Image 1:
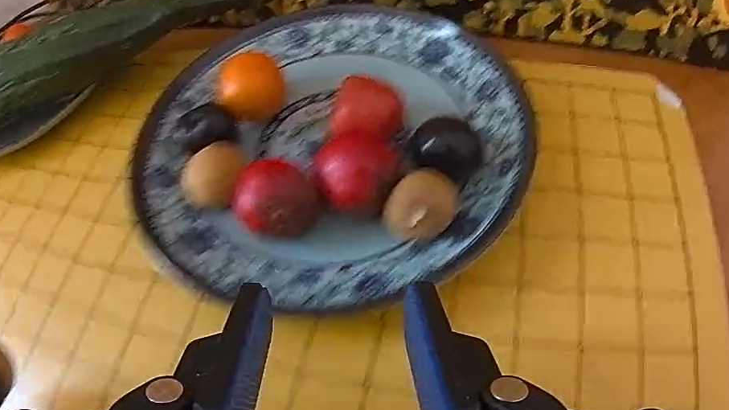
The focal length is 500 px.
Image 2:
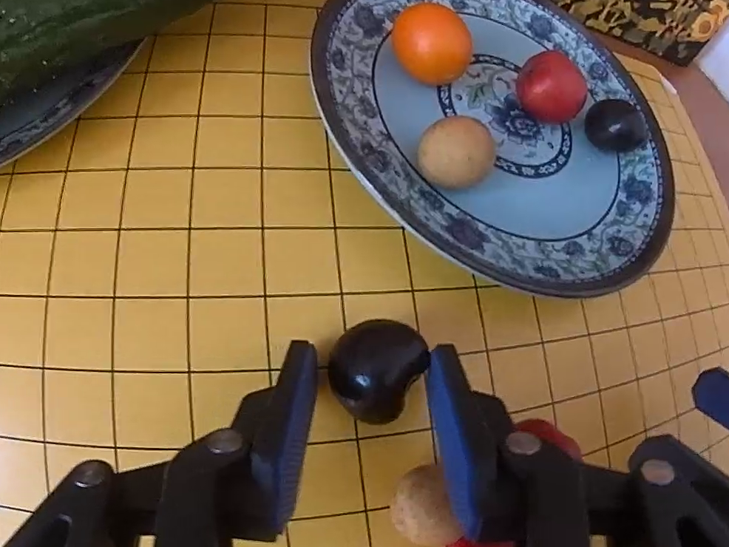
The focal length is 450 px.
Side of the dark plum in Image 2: right.
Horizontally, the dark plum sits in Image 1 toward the left.
